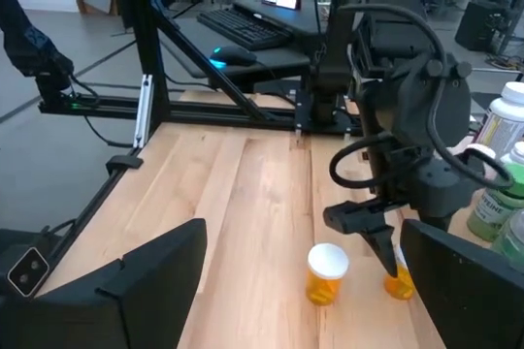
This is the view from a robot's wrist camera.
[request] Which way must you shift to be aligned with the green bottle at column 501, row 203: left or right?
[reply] right
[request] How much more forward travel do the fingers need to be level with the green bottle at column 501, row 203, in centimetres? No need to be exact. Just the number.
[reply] 25
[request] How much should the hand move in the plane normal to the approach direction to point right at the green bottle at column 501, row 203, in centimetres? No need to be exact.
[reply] 26 right / 11 down
